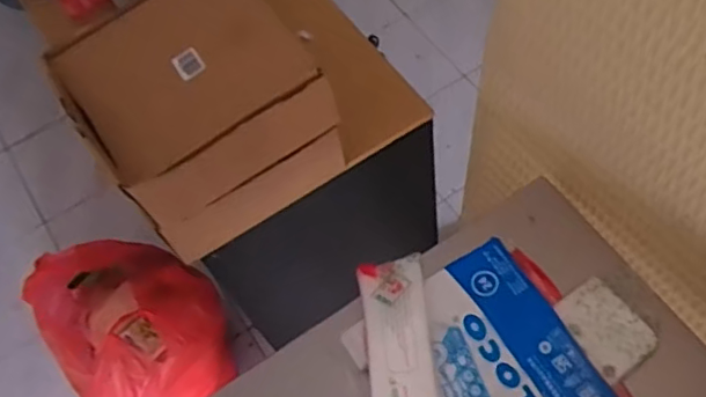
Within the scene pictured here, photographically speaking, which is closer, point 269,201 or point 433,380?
point 433,380

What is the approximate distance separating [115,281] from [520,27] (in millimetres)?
1065

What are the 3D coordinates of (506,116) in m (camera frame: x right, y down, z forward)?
(0.214, -0.111, 0.902)

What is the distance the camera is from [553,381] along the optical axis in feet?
2.221

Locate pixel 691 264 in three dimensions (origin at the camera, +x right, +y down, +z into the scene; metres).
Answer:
(0.386, 0.075, 0.714)

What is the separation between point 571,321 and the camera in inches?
28.63

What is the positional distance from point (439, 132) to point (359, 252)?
0.837m

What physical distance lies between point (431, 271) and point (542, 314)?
0.134 metres

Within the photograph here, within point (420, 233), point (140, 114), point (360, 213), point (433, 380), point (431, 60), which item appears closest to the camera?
point (433, 380)

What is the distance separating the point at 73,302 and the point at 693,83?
4.219 ft

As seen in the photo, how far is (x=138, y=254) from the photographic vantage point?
4.752ft

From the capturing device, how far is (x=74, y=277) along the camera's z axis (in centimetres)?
140.6

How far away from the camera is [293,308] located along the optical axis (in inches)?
42.94

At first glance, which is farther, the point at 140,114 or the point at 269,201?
the point at 269,201

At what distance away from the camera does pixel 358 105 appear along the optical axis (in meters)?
1.173

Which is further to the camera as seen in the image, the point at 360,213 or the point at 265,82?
the point at 360,213

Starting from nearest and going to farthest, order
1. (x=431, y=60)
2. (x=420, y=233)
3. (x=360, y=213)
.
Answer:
(x=360, y=213)
(x=420, y=233)
(x=431, y=60)

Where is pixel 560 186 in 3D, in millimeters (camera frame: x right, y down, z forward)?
(280, -14, 863)

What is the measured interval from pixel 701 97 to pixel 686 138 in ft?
0.178

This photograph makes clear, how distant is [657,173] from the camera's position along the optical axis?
2.267ft

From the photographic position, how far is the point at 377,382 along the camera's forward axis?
0.699 m

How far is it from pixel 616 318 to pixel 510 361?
5.31 inches

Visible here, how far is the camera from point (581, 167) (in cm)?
81.6
